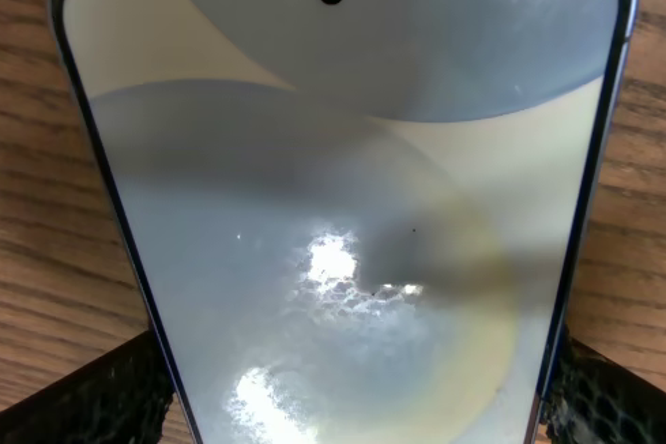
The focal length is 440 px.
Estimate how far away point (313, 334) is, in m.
0.080
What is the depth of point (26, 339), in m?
0.095
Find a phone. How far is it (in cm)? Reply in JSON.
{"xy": [347, 104], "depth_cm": 6.2}
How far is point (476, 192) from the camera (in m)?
0.067
